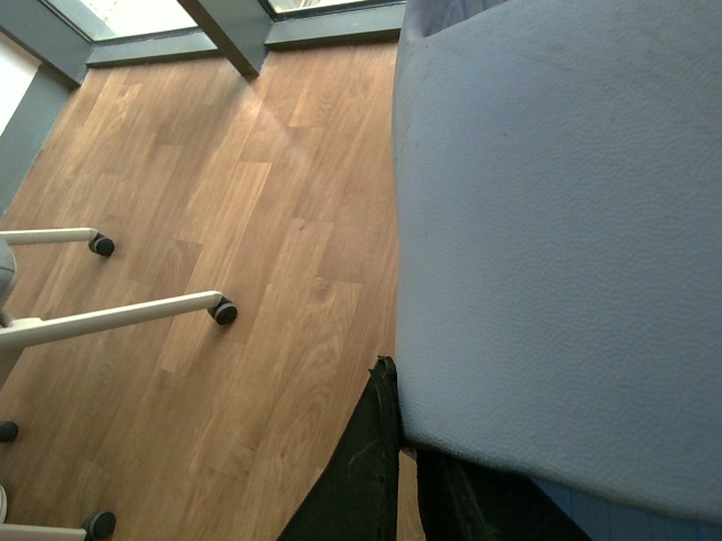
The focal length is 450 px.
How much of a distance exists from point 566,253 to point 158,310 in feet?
2.462

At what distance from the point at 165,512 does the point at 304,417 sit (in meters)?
0.298

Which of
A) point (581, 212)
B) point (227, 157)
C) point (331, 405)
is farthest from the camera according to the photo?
point (227, 157)

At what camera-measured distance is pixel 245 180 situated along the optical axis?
98.2 cm

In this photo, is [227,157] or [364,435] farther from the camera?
[227,157]

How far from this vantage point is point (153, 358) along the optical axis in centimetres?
89.3

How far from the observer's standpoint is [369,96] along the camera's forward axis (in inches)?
37.36

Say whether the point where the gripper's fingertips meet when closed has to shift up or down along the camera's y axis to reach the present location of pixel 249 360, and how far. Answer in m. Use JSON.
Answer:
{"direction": "down", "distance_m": 0.127}

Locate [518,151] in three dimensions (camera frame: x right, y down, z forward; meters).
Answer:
(0.024, -0.019, 0.068)

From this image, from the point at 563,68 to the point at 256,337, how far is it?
79.8 cm

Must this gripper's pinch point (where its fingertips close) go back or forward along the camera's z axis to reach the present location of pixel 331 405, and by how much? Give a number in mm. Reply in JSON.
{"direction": "forward", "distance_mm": 612}

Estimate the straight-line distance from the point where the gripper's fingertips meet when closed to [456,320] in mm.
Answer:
34

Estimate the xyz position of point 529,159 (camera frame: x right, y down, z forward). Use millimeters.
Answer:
(25, -18, 67)

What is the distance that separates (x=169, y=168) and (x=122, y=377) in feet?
1.635

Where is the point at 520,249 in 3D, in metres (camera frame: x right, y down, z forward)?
(0.023, -0.004, 0.066)

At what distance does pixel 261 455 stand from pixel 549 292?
745 millimetres

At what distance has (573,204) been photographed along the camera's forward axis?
63 mm

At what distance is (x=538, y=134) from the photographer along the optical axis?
0.067 metres

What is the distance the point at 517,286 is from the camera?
2.56 inches

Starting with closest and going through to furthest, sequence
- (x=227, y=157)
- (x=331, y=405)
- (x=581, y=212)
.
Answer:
(x=581, y=212)
(x=331, y=405)
(x=227, y=157)

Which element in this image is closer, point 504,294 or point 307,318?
point 504,294

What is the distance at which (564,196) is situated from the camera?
6.3 cm

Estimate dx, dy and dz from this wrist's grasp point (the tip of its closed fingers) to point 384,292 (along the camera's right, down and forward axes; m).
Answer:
(0.030, 0.005, 0.660)

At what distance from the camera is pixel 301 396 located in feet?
2.424

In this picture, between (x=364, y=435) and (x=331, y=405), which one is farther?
(x=331, y=405)

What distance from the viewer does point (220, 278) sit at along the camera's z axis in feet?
2.955
